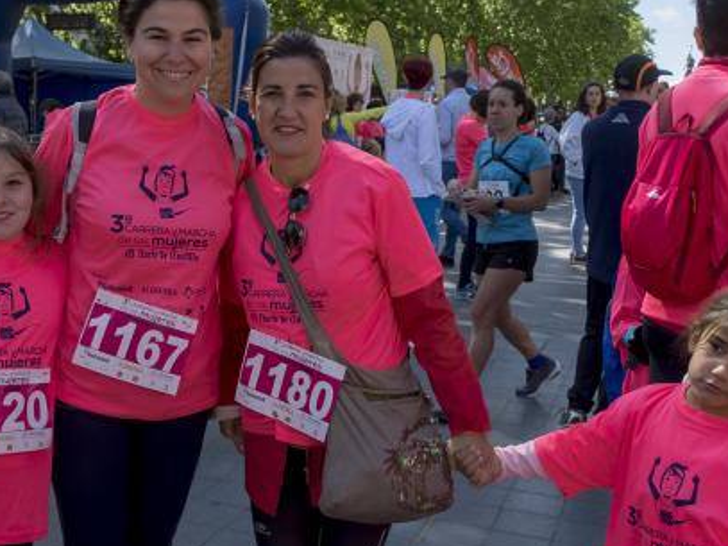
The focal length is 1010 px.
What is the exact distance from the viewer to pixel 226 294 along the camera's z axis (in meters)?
2.58

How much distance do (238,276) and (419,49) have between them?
28395mm

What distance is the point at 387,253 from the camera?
2391 millimetres

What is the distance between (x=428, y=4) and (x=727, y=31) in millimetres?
24524

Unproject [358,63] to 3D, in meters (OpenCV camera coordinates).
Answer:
(-0.09, -3.11, 15.07)

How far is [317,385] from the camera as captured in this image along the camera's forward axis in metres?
2.38

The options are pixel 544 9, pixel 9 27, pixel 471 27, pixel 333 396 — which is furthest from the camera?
pixel 544 9

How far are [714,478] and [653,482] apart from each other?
14 cm

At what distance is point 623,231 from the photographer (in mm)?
3130

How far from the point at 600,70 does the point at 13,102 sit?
58.2 metres

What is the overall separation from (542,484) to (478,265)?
174cm

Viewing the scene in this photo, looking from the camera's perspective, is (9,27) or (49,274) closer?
(49,274)

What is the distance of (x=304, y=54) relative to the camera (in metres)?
2.38

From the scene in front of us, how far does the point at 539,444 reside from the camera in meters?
2.46

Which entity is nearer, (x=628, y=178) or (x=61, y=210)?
(x=61, y=210)

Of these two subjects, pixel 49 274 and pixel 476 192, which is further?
pixel 476 192

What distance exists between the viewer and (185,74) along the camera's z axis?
2424mm

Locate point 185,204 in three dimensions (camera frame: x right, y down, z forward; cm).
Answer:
(-43, -16, 241)

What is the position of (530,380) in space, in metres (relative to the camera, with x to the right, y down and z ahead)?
(1.03, 0.67, 6.40)

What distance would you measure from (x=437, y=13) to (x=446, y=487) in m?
27.1

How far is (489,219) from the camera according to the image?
5858 millimetres

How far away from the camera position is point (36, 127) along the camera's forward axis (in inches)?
594

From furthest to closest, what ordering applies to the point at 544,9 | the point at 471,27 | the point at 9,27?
the point at 544,9
the point at 471,27
the point at 9,27
